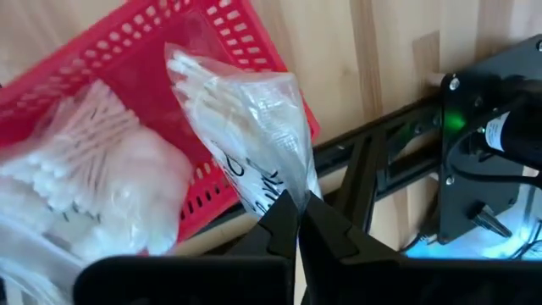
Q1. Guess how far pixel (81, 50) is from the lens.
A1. Around 12.0 centimetres.

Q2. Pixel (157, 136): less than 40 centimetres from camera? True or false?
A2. true

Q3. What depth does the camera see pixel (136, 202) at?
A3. It's about 14.5 centimetres away.

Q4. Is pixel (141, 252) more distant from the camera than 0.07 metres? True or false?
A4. true

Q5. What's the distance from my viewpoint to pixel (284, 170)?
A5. It's about 10.6 centimetres away.

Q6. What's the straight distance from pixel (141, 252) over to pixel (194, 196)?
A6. Somewhere around 5.0 centimetres.

